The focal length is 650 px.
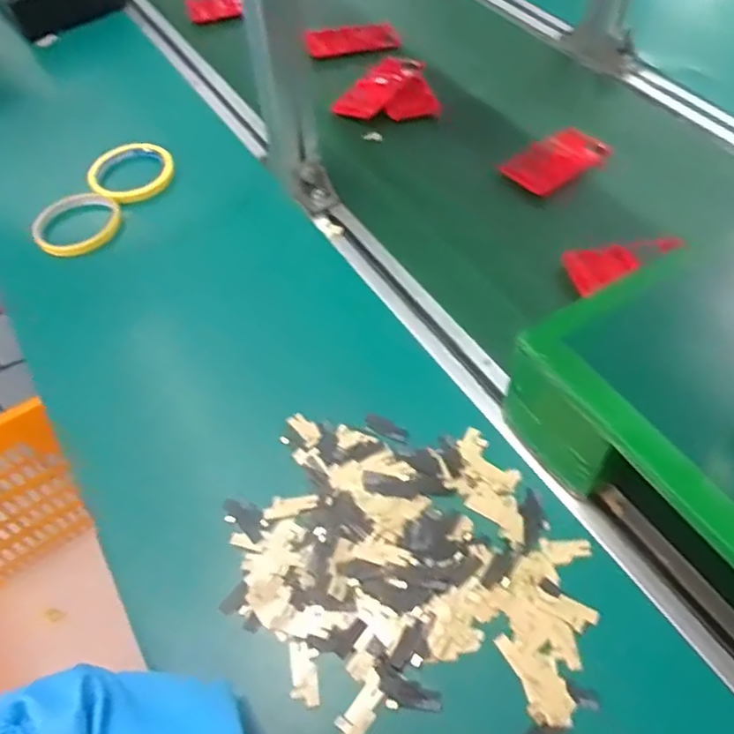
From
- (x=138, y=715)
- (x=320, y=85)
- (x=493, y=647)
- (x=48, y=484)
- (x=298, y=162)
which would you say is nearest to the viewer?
(x=138, y=715)

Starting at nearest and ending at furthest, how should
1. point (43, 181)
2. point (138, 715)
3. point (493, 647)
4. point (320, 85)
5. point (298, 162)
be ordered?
point (138, 715)
point (493, 647)
point (298, 162)
point (320, 85)
point (43, 181)

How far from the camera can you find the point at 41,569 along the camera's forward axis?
1.13 m

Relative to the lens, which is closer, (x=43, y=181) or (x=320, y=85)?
(x=320, y=85)

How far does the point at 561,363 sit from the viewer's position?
1.396ft

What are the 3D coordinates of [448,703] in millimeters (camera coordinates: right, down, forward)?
(51, 210, 403)

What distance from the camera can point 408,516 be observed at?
0.47 meters

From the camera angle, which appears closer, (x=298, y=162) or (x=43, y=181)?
(x=298, y=162)

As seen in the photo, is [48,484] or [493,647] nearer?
[493,647]

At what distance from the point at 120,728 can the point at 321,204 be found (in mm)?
492

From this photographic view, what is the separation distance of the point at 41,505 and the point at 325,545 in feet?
2.82

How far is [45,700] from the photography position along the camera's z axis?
344 millimetres

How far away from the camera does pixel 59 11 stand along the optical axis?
2.970 ft

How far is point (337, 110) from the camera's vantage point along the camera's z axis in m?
0.76

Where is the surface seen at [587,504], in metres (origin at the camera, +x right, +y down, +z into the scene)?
(0.161, 0.100, 0.473)

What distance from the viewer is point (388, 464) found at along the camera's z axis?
1.622 feet

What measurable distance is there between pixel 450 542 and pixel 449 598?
1.53 inches

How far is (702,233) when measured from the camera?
64.8cm

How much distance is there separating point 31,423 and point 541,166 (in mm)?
801

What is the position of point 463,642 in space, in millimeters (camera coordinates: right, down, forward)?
(63, 179, 421)

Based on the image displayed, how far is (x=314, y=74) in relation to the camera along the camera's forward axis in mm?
837

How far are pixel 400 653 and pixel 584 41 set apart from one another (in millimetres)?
757
